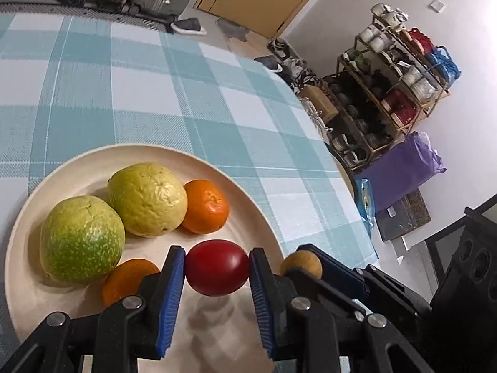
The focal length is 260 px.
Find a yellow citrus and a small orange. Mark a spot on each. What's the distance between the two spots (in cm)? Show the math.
Yellow citrus: pixel (147, 199), depth ≈ 16.2 cm
Small orange: pixel (205, 206), depth ≈ 20.3 cm
Difference across the image ≈ 3.6 cm
Depth difference = 20.3 - 16.2 = 4.1 cm
Straight-line distance = √(difference across the image² + depth difference²) = √(3.6² + 4.1²) = 5.5 cm
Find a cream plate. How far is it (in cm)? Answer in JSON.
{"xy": [245, 197], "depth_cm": 24.1}
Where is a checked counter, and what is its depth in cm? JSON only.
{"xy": [15, 101], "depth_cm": 18.9}
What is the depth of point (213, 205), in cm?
20.7
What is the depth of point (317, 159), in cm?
42.4
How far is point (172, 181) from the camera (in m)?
0.18
